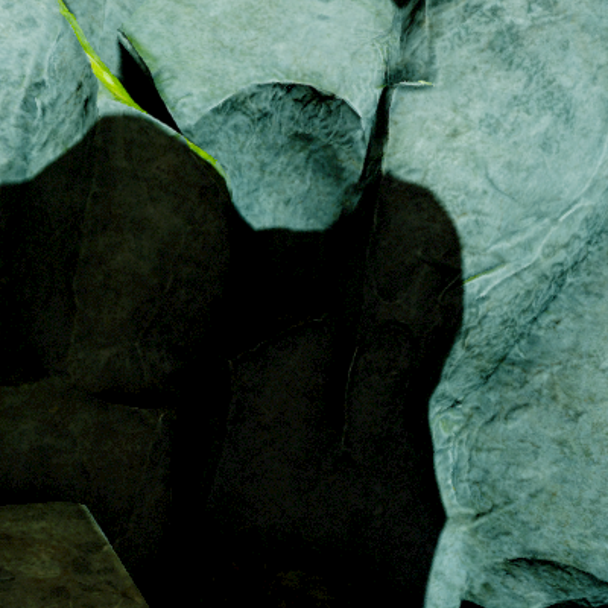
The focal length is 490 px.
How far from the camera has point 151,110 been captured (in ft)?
10.6

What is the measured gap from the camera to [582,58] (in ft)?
10.7

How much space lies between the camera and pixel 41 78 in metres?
2.82

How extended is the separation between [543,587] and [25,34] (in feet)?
16.2

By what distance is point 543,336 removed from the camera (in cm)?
364

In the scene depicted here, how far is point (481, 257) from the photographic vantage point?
3.31m

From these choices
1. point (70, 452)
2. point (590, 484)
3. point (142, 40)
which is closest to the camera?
point (70, 452)

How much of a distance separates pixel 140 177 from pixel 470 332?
7.80ft

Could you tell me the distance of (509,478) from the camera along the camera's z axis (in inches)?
143

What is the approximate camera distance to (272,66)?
10.7 feet

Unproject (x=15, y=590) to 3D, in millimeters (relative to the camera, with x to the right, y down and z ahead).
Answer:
(-1179, 1167, 1882)

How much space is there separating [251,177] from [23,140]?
1519mm

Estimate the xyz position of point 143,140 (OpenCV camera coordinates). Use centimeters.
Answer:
(-99, -100, 287)

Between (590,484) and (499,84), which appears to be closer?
(499,84)

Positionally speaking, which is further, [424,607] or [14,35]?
[424,607]

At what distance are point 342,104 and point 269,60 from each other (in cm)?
58

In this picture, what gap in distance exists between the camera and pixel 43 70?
2.82m

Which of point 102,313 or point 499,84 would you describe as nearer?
point 102,313

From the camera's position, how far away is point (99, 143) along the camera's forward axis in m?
2.73

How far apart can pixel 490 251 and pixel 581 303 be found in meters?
0.80

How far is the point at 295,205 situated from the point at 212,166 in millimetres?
728

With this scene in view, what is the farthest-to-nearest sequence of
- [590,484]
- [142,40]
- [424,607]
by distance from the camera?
1. [424,607]
2. [590,484]
3. [142,40]

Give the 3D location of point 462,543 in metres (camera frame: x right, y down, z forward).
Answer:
(1.13, 1.74, 3.73)
